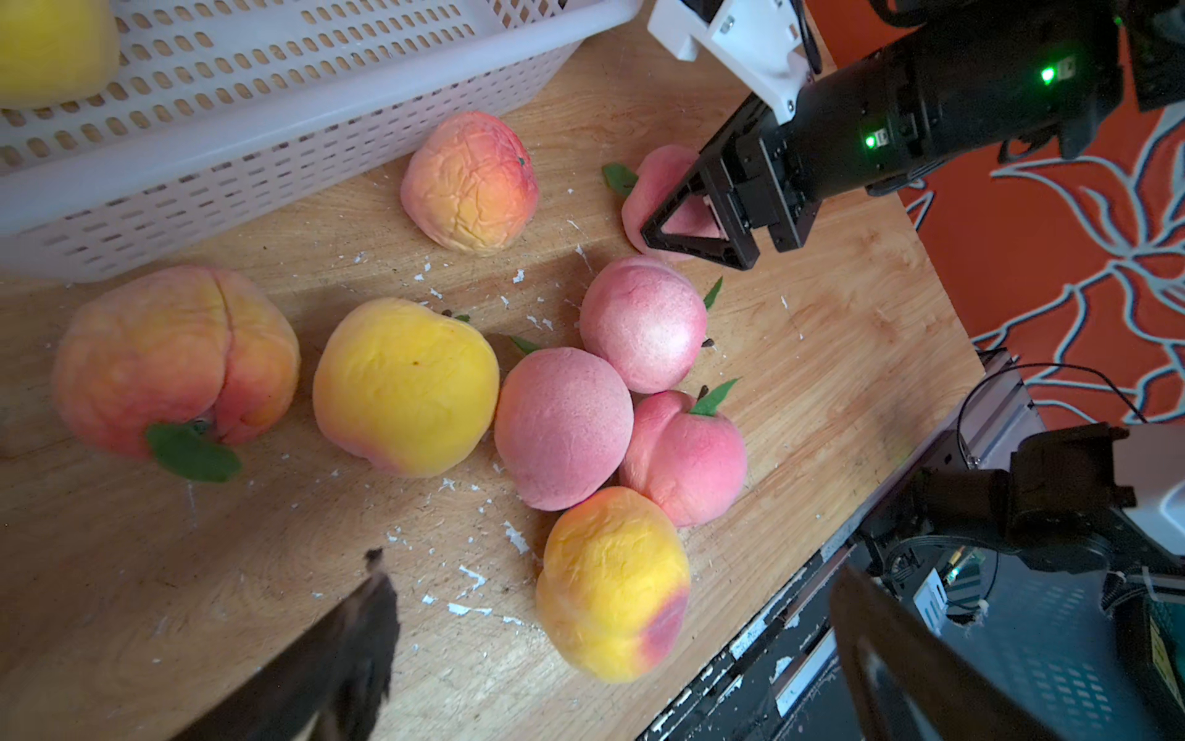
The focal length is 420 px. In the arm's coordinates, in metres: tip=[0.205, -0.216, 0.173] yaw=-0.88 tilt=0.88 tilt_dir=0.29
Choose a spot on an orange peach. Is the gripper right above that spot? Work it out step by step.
Orange peach: pixel (471, 189)
Spot straight below the gripper: (476, 541)
Error right in the image ≈ -0.029 m
Error up in the image ≈ 0.161 m
Image right, in the arm's axes = (cos(yaw), sin(yaw)) = (cos(-0.88), sin(-0.88)) = (0.637, -0.771)
Image up, in the arm's axes = (-sin(yaw), cos(yaw)) = (0.771, 0.637)
Move = error right · image right + error up · image up = -0.029 · (0.637, -0.771) + 0.161 · (0.771, 0.637) = (0.106, 0.125) m
Target = tip + move = (0.205, -0.216) + (0.106, 0.125) = (0.311, -0.091) m
Distance to move = √(0.106² + 0.125²) = 0.164 m
Lined up (within 0.02 m)? 0.164 ≥ 0.02, so no
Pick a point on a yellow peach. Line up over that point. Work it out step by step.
Yellow peach: pixel (405, 381)
Spot straight below the gripper: (476, 541)
Error right in the image ≈ -0.046 m
Error up in the image ≈ 0.063 m
Image right, in the arm's axes = (cos(yaw), sin(yaw)) = (cos(-0.88), sin(-0.88)) = (0.637, -0.771)
Image up, in the arm's axes = (-sin(yaw), cos(yaw)) = (0.771, 0.637)
Move = error right · image right + error up · image up = -0.046 · (0.637, -0.771) + 0.063 · (0.771, 0.637) = (0.019, 0.076) m
Target = tip + move = (0.205, -0.216) + (0.019, 0.076) = (0.224, -0.140) m
Distance to move = √(0.019² + 0.076²) = 0.078 m
Already lined up (within 0.02 m)? 0.078 ≥ 0.02, so no
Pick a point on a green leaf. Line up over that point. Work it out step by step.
Green leaf: pixel (187, 454)
Spot straight below the gripper: (476, 541)
Error right in the image ≈ -0.120 m
Error up in the image ≈ 0.036 m
Image right, in the arm's axes = (cos(yaw), sin(yaw)) = (cos(-0.88), sin(-0.88)) = (0.637, -0.771)
Image up, in the arm's axes = (-sin(yaw), cos(yaw)) = (0.771, 0.637)
Move = error right · image right + error up · image up = -0.120 · (0.637, -0.771) + 0.036 · (0.771, 0.637) = (-0.049, 0.115) m
Target = tip + move = (0.205, -0.216) + (-0.049, 0.115) = (0.156, -0.101) m
Distance to move = √((-0.049)² + 0.115²) = 0.125 m
Already lined up (within 0.02 m)? 0.125 ≥ 0.02, so no
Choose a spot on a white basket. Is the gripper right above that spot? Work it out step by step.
White basket: pixel (154, 173)
Spot straight below the gripper: (476, 541)
Error right in the image ≈ -0.122 m
Error up in the image ≈ 0.106 m
Image right, in the arm's axes = (cos(yaw), sin(yaw)) = (cos(-0.88), sin(-0.88)) = (0.637, -0.771)
Image up, in the arm's axes = (-sin(yaw), cos(yaw)) = (0.771, 0.637)
Move = error right · image right + error up · image up = -0.122 · (0.637, -0.771) + 0.106 · (0.771, 0.637) = (0.004, 0.162) m
Target = tip + move = (0.205, -0.216) + (0.004, 0.162) = (0.209, -0.054) m
Distance to move = √(0.004² + 0.162²) = 0.162 m
Lined up (within 0.02 m)? 0.162 ≥ 0.02, so no
